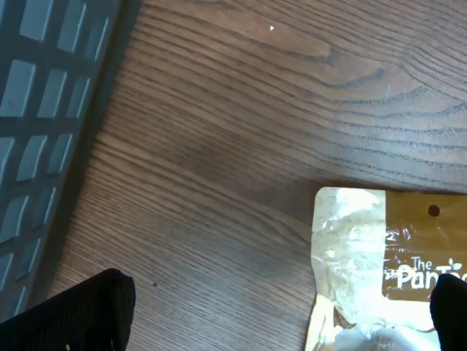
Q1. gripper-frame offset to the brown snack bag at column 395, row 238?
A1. 0.071 m to the right; 0.044 m down; 0.082 m forward.

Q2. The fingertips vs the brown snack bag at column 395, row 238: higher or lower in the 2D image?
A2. Lower.

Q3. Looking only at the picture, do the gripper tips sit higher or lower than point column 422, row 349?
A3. Higher.

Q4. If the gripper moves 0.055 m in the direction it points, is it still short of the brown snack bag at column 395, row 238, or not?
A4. Yes.

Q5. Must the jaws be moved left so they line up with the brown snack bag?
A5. No.

